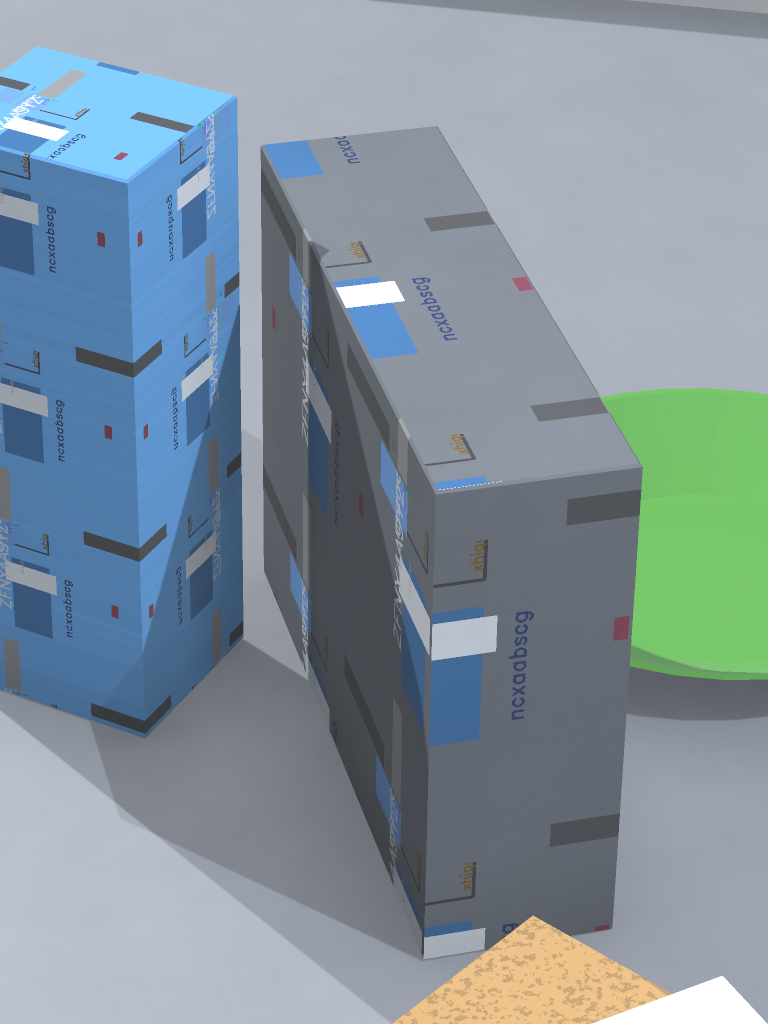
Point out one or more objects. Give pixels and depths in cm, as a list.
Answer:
- box (117, 388): 101.7 cm

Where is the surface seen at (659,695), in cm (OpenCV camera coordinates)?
(9.1, 6.1, 111.1)

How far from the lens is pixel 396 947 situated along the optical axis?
100.3cm

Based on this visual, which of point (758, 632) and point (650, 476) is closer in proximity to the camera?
point (758, 632)

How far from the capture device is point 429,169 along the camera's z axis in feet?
3.49

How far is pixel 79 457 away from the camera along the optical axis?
103.8 cm

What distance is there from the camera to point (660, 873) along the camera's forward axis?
1.03m

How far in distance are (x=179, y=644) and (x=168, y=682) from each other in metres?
0.01

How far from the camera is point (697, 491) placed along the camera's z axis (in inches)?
47.47

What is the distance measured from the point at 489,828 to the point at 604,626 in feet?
0.24

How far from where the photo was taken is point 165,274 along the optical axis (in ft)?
3.32

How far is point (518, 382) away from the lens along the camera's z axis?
0.95 metres

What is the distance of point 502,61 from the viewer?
150.7 centimetres

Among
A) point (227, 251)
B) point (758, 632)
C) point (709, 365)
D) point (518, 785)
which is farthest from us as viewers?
point (709, 365)

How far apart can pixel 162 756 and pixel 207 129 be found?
0.676ft

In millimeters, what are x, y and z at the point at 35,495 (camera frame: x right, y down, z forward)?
(-109, -5, 1055)

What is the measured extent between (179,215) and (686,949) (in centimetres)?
26.7

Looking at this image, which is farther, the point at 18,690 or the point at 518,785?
the point at 18,690
